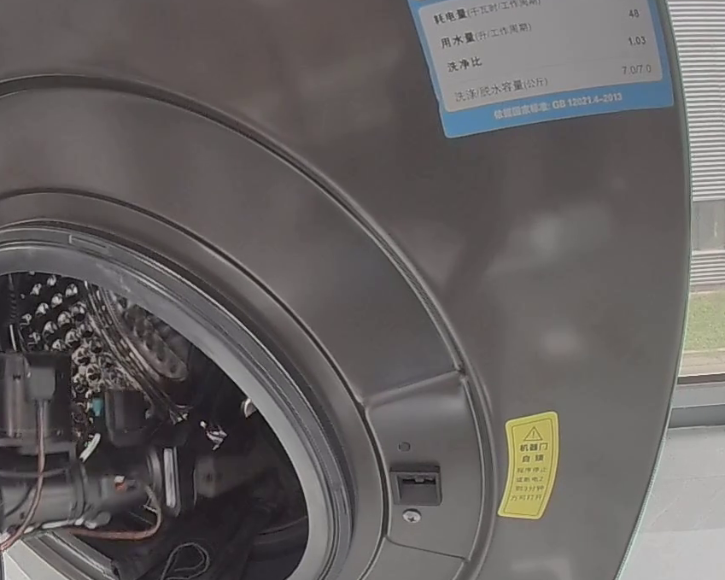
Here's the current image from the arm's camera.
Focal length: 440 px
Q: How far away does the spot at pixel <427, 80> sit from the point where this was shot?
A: 125 mm
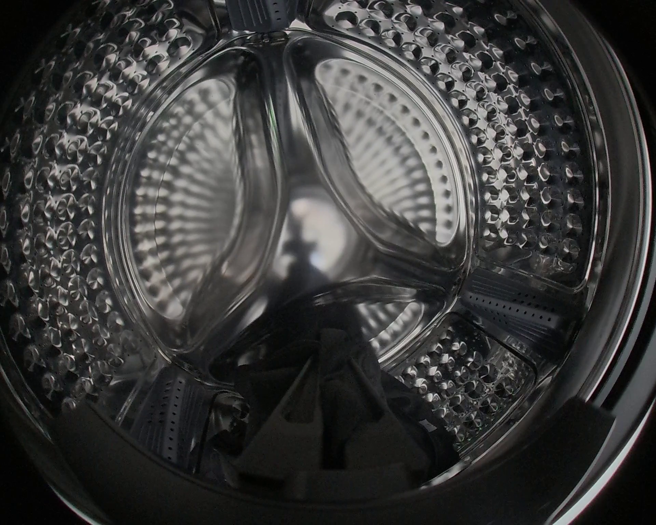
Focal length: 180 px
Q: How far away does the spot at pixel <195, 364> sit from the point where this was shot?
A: 188 mm
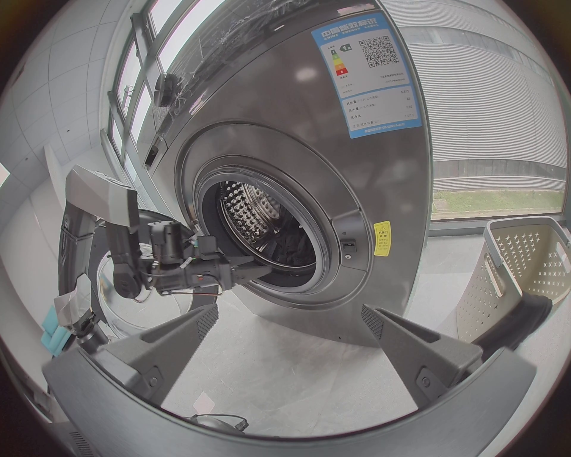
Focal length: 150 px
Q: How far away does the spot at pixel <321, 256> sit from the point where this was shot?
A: 242 mm
